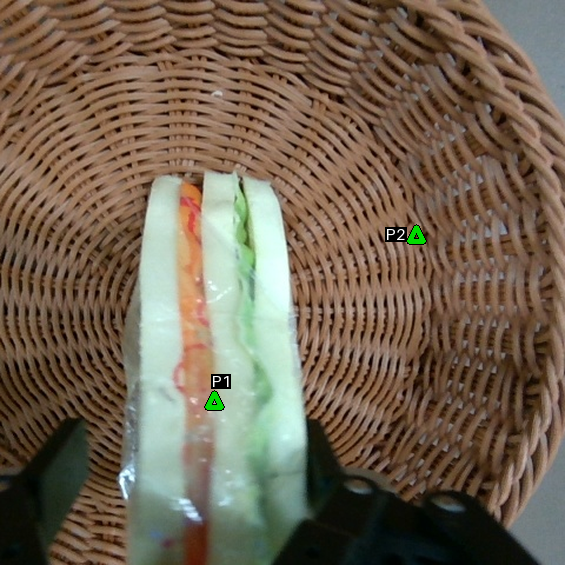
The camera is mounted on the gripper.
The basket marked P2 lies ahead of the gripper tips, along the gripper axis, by 46 millimetres.
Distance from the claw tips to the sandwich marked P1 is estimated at 32 millimetres.
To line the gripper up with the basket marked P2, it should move 94 millimetres to the right and 69 millimetres up.
